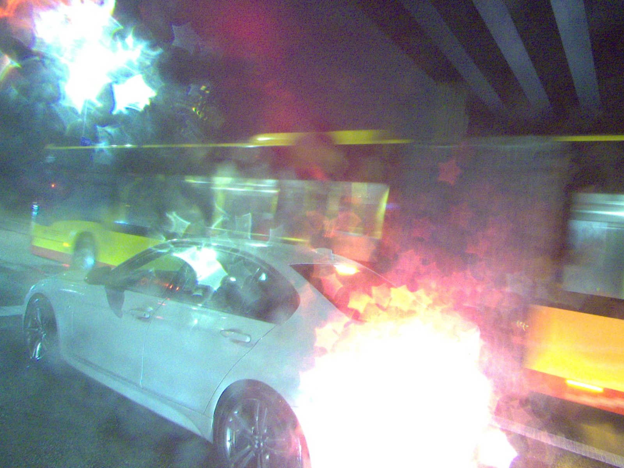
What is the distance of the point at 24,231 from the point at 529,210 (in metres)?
21.7

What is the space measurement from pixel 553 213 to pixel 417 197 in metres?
1.44

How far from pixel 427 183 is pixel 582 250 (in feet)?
5.66

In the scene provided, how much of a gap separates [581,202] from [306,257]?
2.77 metres

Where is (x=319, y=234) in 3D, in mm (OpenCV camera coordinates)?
(135, 8, 6424)

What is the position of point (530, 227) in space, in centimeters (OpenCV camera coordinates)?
(228, -7, 388)

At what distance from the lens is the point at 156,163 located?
7416 millimetres

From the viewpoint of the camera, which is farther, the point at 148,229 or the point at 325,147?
the point at 148,229

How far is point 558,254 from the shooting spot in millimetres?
3713

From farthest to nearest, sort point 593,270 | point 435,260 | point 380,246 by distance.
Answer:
point 380,246 > point 435,260 > point 593,270

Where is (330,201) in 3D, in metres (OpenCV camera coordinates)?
(0.39, -0.65, 7.92)

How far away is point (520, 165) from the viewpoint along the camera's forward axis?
4.00 m

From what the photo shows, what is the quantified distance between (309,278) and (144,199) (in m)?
10.3

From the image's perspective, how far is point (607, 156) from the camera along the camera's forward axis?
349 centimetres

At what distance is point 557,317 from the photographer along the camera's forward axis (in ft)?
12.0

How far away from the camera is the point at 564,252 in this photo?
3680 millimetres

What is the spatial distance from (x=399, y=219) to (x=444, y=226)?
1.70ft

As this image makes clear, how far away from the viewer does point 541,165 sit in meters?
3.89

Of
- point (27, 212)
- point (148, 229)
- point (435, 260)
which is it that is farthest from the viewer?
point (27, 212)

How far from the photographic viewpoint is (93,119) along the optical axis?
25.8 meters

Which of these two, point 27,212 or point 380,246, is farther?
point 27,212

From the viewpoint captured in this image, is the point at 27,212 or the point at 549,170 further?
the point at 27,212

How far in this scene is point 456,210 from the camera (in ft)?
14.1
